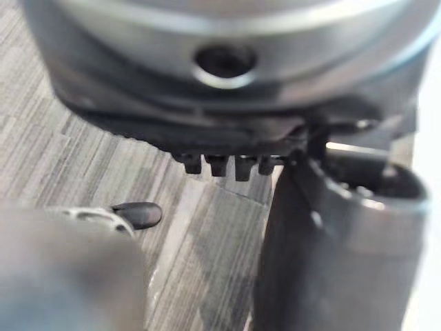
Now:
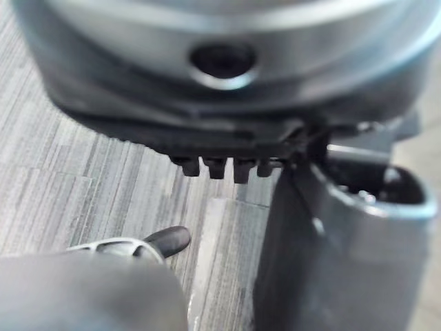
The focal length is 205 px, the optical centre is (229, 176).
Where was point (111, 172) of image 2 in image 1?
[91, 135]
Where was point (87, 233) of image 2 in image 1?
[56, 192]
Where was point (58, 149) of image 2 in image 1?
[39, 101]
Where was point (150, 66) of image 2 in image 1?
moved
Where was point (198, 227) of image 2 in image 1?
[172, 206]
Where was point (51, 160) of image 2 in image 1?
[29, 111]
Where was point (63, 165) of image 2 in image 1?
[42, 118]
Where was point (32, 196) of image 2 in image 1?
[4, 144]
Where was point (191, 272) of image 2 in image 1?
[158, 248]
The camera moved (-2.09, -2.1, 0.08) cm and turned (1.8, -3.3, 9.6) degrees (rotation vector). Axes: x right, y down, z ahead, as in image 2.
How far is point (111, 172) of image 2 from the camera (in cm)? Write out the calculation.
In image 1: (91, 135)
Lens distortion: small
With the camera's turn undone = (91, 135) rotated by (-1.8, 3.3, -9.6) degrees = (104, 165)
Shift in x = 104 - 111 = -7 px, too small to triangulate
Depth ≈ 56.1 cm
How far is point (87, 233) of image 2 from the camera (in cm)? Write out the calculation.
In image 1: (56, 192)
Lens distortion: small
With the camera's turn undone = (56, 192) rotated by (-1.8, 3.3, -9.6) degrees = (80, 224)
Shift in y = 224 - 233 = -9 px, too small to triangulate
Depth ≈ 53.8 cm
